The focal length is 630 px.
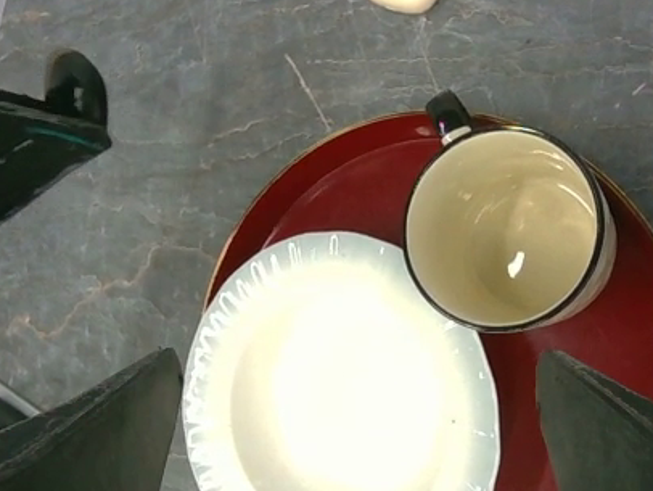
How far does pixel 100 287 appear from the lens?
20.52 inches

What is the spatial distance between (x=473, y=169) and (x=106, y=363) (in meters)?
0.350

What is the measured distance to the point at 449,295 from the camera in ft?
0.944

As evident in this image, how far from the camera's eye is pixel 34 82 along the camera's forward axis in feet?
1.937

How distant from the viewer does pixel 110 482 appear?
4.26 inches

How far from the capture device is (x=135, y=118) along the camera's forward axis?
1.700 feet

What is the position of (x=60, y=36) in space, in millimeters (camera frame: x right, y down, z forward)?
(-235, -184, 577)

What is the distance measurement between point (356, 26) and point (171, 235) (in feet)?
0.673

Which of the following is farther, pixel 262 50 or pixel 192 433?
pixel 262 50

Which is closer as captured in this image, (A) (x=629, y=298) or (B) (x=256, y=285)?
(A) (x=629, y=298)

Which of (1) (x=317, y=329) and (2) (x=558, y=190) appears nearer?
(2) (x=558, y=190)

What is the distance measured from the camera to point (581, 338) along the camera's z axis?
0.320 meters

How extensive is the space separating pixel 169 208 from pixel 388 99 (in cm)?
19.2

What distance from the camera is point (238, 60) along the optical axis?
18.41 inches

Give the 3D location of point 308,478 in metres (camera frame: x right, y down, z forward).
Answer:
(-0.011, 0.143, 0.381)

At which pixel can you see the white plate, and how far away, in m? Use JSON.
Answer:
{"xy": [338, 422], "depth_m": 0.379}

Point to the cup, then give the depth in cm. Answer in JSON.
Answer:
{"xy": [505, 227], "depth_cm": 34.2}

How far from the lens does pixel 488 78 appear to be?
369mm

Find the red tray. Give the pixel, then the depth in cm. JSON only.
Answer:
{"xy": [642, 356], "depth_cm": 30.1}
